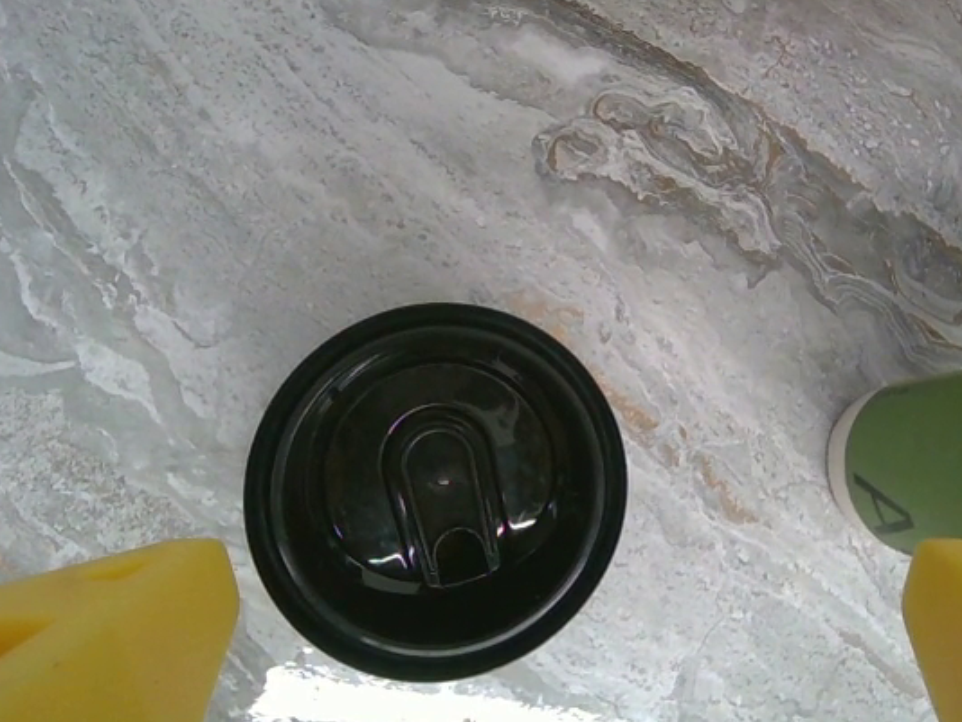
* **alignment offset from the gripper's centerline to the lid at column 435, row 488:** 3.6 centimeters to the left, 5.6 centimeters down
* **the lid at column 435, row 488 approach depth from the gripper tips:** 8.6 centimeters
